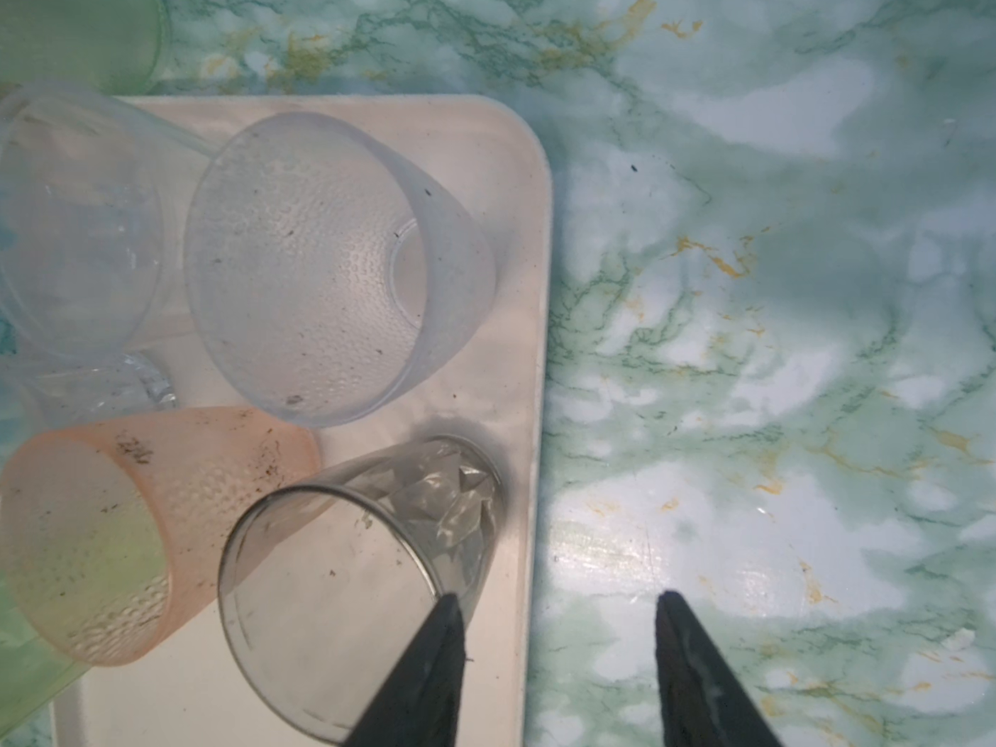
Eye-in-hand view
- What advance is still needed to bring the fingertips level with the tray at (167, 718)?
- 3.5 in.
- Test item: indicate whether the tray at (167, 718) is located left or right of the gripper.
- Left.
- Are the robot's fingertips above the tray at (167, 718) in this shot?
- Yes.
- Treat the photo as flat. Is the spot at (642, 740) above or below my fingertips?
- Below.
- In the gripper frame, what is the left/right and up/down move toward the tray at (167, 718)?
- Left 8.4 in / down 7.9 in.
